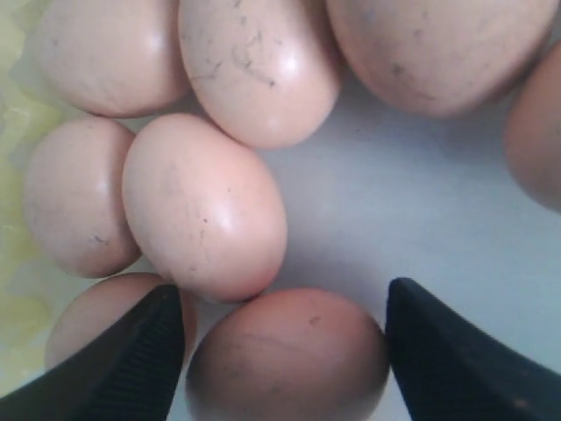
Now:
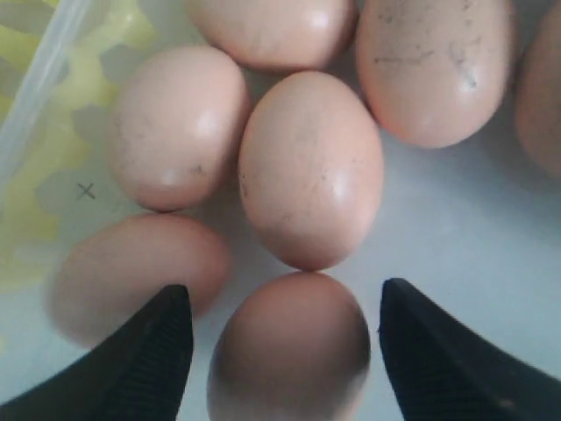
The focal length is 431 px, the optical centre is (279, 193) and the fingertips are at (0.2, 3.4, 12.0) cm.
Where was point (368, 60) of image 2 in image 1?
[191, 80]
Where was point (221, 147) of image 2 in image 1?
[112, 213]
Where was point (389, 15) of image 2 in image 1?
[183, 31]
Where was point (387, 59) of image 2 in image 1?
[194, 78]
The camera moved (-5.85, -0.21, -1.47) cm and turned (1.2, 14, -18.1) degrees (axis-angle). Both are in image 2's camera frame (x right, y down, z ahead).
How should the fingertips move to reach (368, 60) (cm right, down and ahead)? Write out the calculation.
Same point in image 1: (191, 80)
Lens distortion: small
Without the rotation = (191, 80) rotated by (-1.2, -14, 18.1) degrees = (118, 41)
Disparity in x = 118 - 368 = -250 px
Pixels from centre = 118 - 279 = -161 px
Depth = (focal length * move right - pixels from centre * move ahead) / disparity = (431 * (-5.85) - (-161) * (-1.47)) / (-250) = (-2521.35 - 236.67) / (-250) = -2758.02 / (-250) = 11.0 cm
Right of the camera = (x - centre x) * depth / focal length = (368 - 279) * 11.0 / 431 = 2.3 cm
Down from the camera = (y - centre y) * depth / focal length = (60 - 193) * 11.0 / 431 = -3.4 cm
Offset = (right, down, depth) - fingertips = (2.3, -3.4, 11.0) - (0.2, 3.4, 12.0) = (2.1, -6.8, -1.0) cm
Is that point where the fingertips would close? no
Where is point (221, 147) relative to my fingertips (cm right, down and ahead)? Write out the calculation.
Same point in image 1: (112, 213)
Lens distortion: small
Without the rotation = (112, 213) rotated by (-1.2, -14, 18.1) degrees = (-22, 147)
Disparity in x = -22 - 221 = -243 px
Pixels from centre = -22 - 279 = -301 px
Depth = (focal length * move right - pixels from centre * move ahead) / disparity = (431 * (-5.85) - (-301) * (-1.47)) / (-243) = (-2521.35 - 442.47) / (-243) = -2963.82 / (-243) = 12.2 cm
Right of the camera = (x - centre x) * depth / focal length = (221 - 279) * 12.2 / 431 = -1.6 cm
Down from the camera = (y - centre y) * depth / focal length = (147 - 193) * 12.2 / 431 = -1.3 cm
Offset = (right, down, depth) - fingertips = (-1.6, -1.3, 12.2) - (0.2, 3.4, 12.0) = (-1.8, -4.7, 0.2) cm
Is that point where the fingertips would close? no
